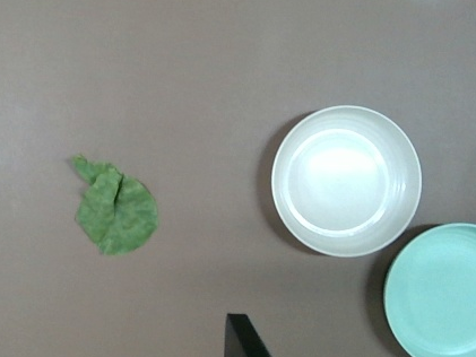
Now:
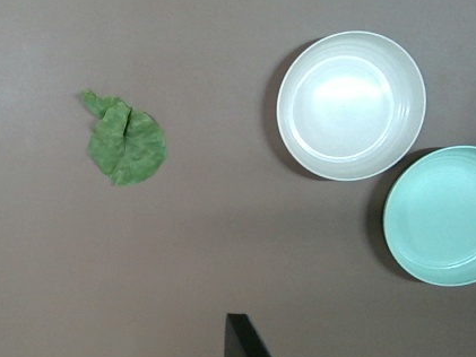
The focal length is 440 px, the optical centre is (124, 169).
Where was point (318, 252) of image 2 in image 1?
[316, 332]
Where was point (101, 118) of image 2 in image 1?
[91, 184]
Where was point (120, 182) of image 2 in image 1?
[109, 251]
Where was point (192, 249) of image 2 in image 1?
[183, 325]
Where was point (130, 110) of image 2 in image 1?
[122, 176]
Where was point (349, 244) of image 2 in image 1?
[349, 324]
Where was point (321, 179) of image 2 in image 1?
[318, 254]
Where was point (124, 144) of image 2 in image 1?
[115, 211]
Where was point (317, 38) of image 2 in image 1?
[310, 112]
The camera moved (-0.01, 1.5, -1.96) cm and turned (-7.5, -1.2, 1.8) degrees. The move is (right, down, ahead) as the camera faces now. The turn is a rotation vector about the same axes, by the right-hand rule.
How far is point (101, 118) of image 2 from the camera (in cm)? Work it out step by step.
Same point in image 1: (91, 184)
Lens distortion: small
With the camera's turn undone = (91, 184) rotated by (7.5, 1.2, -1.8) degrees = (100, 127)
Disparity in y = 127 - 118 = 9 px, too small to triangulate
Estimated depth: about 60.9 cm
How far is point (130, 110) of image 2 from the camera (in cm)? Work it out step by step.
Same point in image 1: (122, 176)
Lens distortion: small
With the camera's turn undone = (122, 176) rotated by (7.5, 1.2, -1.8) degrees = (131, 118)
Disparity in y = 118 - 110 = 8 px, too small to triangulate
Estimated depth: about 60.2 cm
